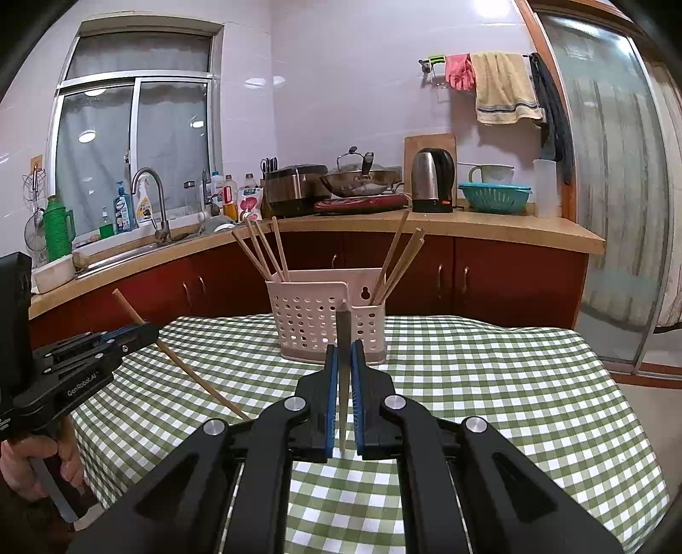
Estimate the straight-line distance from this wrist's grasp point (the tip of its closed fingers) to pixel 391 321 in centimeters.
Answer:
44.0

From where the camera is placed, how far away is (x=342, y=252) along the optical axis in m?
0.856

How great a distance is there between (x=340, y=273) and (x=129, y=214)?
1.226m

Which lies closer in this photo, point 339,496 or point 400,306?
point 339,496

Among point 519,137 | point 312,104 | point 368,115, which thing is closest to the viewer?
point 519,137

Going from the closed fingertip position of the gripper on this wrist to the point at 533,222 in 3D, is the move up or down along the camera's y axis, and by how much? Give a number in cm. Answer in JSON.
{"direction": "up", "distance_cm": 22.3}

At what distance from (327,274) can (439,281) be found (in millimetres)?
386

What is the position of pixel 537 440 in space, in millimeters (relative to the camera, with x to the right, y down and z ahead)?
(233, 184, 208)

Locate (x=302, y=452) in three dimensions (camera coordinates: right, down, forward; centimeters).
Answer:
(-1.1, 4.7, 6.4)

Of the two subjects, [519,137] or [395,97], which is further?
[395,97]

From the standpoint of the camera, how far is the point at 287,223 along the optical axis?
963mm

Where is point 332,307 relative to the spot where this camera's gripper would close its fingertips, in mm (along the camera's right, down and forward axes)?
(-16, -6, 261)

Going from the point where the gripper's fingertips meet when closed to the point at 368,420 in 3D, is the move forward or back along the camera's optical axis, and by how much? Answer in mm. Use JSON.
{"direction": "back", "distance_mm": 58}

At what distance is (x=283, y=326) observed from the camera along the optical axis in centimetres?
42.5

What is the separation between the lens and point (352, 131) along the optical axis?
4.147 feet

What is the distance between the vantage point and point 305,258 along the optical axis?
0.969 metres

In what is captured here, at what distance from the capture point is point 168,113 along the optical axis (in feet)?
3.630

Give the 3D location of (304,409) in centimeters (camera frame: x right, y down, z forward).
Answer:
(-1.2, 3.8, 7.5)

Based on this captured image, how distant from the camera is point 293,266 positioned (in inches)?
40.42

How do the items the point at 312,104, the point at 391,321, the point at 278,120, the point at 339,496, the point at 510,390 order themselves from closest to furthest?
the point at 339,496 → the point at 510,390 → the point at 391,321 → the point at 312,104 → the point at 278,120

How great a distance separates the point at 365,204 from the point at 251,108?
1246 mm

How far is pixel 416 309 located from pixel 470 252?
23.9 cm

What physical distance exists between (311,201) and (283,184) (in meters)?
0.148

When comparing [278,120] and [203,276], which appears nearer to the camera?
[203,276]

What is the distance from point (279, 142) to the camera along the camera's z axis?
1593 mm

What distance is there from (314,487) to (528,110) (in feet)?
4.078

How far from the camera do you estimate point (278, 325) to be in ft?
1.408
